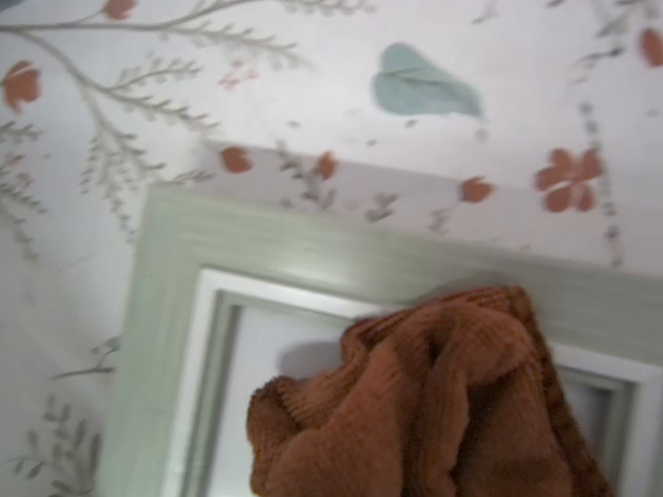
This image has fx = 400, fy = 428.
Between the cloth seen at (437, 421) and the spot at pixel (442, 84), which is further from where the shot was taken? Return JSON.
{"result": "spot at pixel (442, 84)"}

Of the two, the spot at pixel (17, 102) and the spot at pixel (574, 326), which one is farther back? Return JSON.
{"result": "spot at pixel (17, 102)"}

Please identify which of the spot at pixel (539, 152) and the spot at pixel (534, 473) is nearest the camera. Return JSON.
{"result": "spot at pixel (534, 473)"}

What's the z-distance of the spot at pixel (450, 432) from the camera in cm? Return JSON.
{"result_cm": 8.0}

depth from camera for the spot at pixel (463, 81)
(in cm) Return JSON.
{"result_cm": 11.0}

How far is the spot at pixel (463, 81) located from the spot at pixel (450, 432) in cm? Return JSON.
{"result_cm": 8.5}

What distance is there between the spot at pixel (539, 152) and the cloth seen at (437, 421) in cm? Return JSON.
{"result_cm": 7.1}

